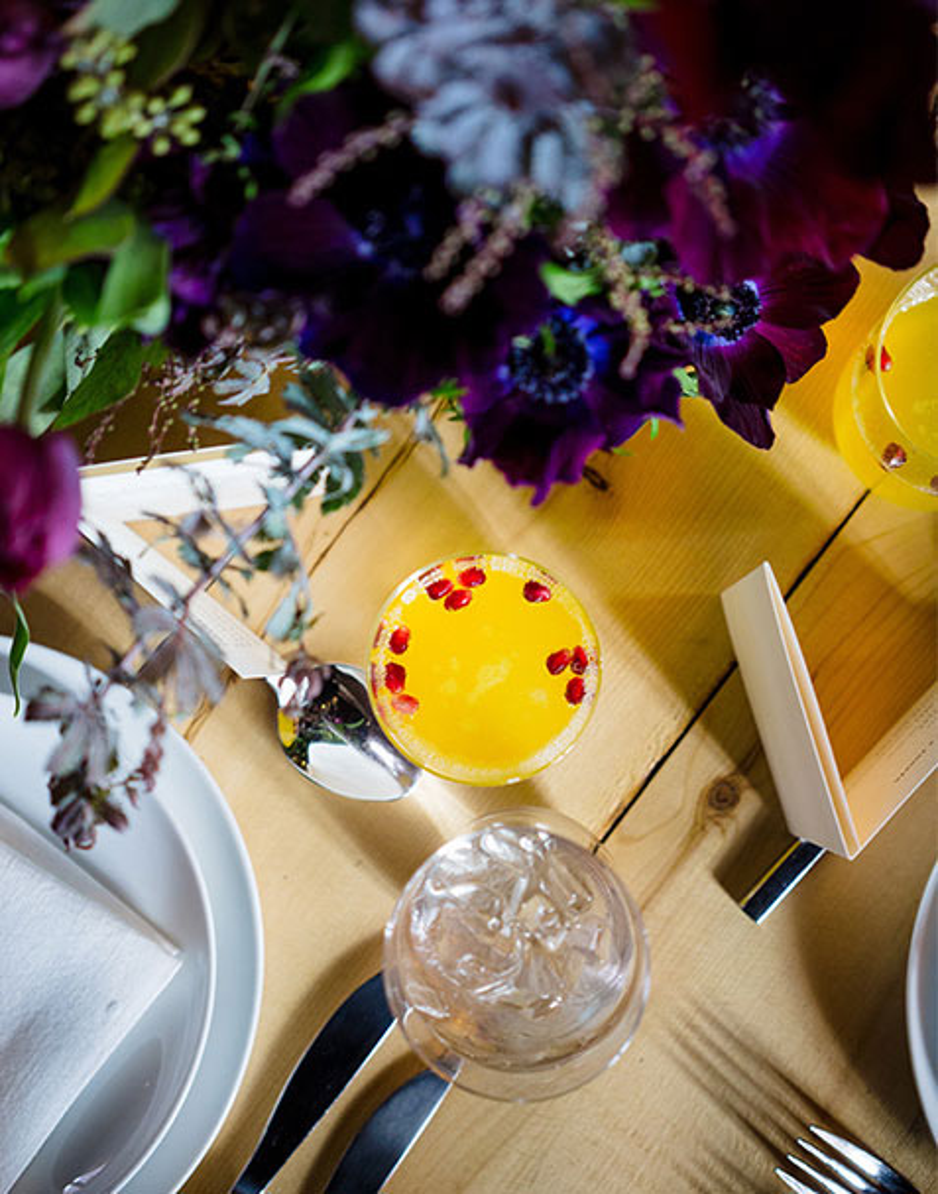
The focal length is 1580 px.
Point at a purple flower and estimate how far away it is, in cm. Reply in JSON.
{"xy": [372, 262], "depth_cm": 35.9}
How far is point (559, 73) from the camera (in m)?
0.313
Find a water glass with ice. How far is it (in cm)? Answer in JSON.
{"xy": [518, 958], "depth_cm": 59.2}
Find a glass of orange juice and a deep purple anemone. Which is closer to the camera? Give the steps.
Glass of orange juice: pixel (484, 669), depth ~ 57.3 cm
Deep purple anemone: pixel (765, 197), depth ~ 35.9 cm
Depths: 35.9 < 57.3
Closer to the camera: deep purple anemone
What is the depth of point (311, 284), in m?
0.355
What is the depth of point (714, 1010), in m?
0.569
